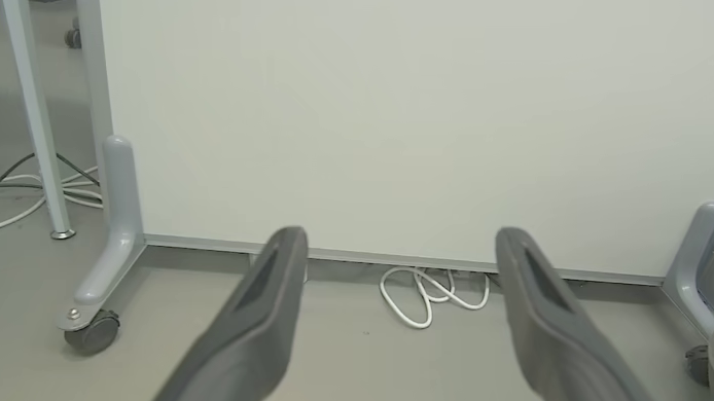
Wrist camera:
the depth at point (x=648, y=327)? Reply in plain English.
From the lens, point (x=648, y=327) is about 0.857 m away.

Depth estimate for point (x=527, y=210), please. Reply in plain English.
From the look of it, point (x=527, y=210) is 0.808 m from the camera.

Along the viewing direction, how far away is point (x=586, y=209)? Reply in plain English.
Measured from the camera, point (x=586, y=209) is 0.802 m away.

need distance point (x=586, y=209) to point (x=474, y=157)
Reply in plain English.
Measured point to point, point (x=586, y=209) and point (x=474, y=157) are 0.220 m apart.

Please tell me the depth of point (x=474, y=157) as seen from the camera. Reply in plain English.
In this image, the depth of point (x=474, y=157) is roughly 0.766 m.

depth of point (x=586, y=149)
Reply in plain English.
The camera sees point (x=586, y=149) at a depth of 0.750 m.

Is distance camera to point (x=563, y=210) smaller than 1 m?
Yes.

